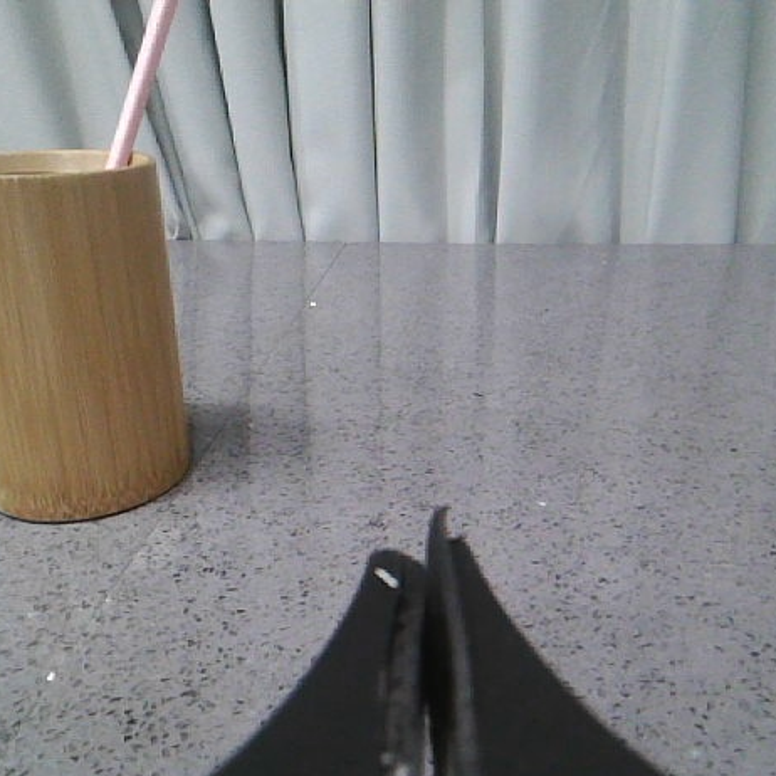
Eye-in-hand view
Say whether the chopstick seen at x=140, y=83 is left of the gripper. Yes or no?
yes

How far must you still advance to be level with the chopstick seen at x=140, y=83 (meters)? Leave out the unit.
0.257

